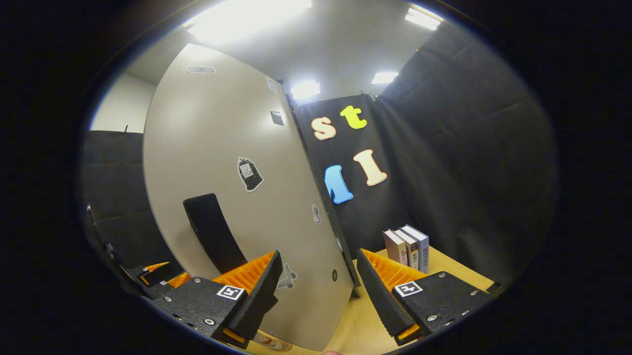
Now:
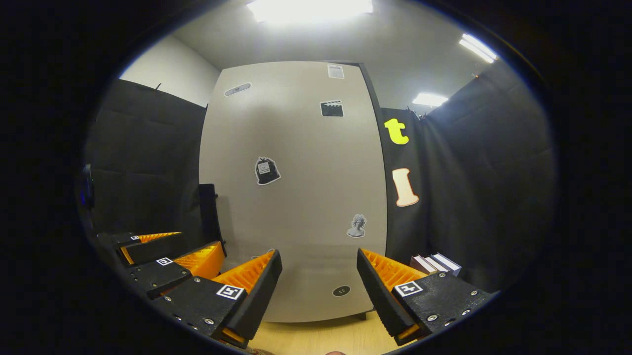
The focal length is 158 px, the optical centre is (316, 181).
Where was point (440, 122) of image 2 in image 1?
[392, 100]
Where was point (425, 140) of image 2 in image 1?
[383, 119]
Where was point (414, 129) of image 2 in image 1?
[371, 111]
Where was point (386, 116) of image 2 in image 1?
[341, 106]
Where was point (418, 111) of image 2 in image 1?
[372, 93]
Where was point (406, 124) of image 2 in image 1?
[362, 108]
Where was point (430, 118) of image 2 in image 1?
[383, 97]
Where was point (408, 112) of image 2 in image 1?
[363, 96]
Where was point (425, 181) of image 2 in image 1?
[390, 157]
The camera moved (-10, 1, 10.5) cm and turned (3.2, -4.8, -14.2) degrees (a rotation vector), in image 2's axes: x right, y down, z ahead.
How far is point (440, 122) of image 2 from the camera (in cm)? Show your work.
In image 1: (392, 100)
Lens distortion: too large to triangulate
Estimated depth ≈ 82.2 cm
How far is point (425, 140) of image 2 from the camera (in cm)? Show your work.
In image 1: (383, 119)
Lens distortion: too large to triangulate
Estimated depth ≈ 97.5 cm
